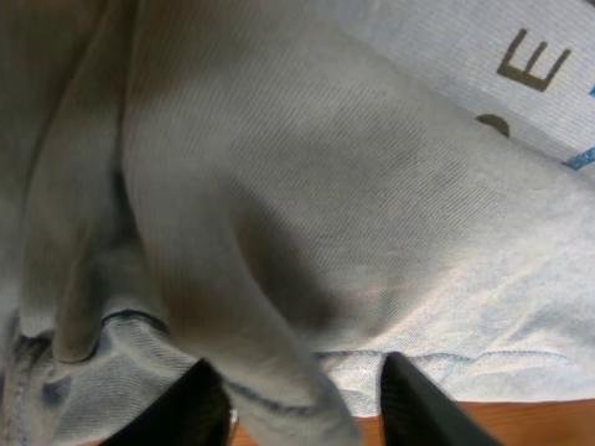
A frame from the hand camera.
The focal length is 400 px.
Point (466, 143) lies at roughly 7.6cm from the camera.
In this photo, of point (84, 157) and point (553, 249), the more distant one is point (553, 249).
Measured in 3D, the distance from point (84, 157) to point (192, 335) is 3.8cm.
